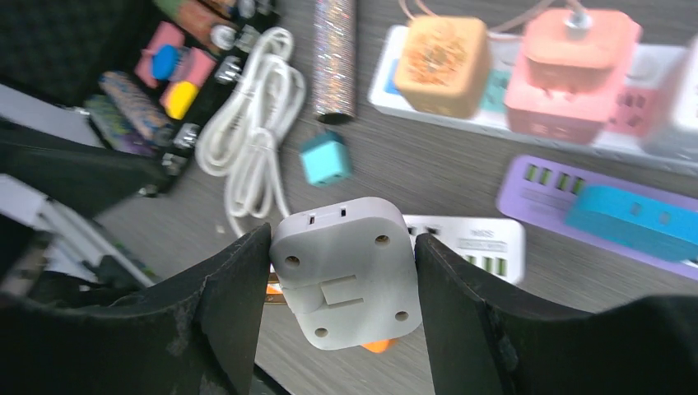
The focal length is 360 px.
camera depth of pixel [432, 211] = 32.2 cm.
distance camera to pixel [244, 162] = 39.2 cm.
depth gap pixel [399, 127] vs pixel [74, 183] = 15.2 cm.
pixel [406, 123] z-depth = 34.5 cm.
measured depth of pixel [202, 258] = 43.5 cm.
measured depth of pixel [328, 43] = 35.4 cm.
pixel [328, 43] / pixel [202, 258] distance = 29.1 cm.
